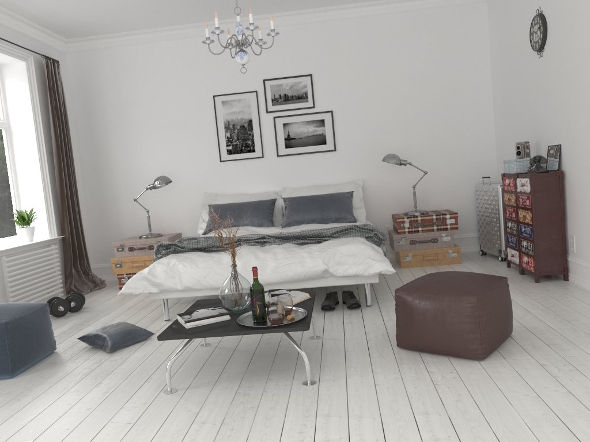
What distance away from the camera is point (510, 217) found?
486 cm

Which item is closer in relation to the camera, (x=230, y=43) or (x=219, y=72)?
(x=230, y=43)

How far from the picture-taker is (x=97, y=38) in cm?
624

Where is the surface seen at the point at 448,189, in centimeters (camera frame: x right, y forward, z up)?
(184, 612, 38)

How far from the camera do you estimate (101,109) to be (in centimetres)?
637

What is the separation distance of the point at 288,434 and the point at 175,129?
4.84 m

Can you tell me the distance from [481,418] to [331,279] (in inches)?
77.6

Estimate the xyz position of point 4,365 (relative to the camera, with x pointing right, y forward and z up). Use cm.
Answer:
(-181, 317, -90)

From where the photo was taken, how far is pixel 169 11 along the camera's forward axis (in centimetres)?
562

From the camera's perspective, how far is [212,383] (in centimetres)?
282

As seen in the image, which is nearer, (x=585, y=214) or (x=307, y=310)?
(x=307, y=310)

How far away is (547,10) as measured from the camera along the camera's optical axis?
14.2 feet

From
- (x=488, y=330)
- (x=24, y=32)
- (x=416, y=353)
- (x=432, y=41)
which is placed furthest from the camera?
(x=432, y=41)

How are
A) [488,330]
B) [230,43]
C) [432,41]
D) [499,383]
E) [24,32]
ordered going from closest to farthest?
[499,383], [488,330], [230,43], [24,32], [432,41]

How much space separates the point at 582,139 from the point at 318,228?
7.76 ft

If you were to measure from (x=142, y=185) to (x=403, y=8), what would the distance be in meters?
3.81

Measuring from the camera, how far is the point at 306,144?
6.20m

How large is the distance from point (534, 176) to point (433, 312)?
2.07 m

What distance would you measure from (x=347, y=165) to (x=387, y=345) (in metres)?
3.36

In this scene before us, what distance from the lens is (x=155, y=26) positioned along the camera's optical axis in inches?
239

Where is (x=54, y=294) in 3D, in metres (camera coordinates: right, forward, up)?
(-2.65, 5.63, -0.81)

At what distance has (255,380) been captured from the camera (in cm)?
281

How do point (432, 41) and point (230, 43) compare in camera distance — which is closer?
point (230, 43)
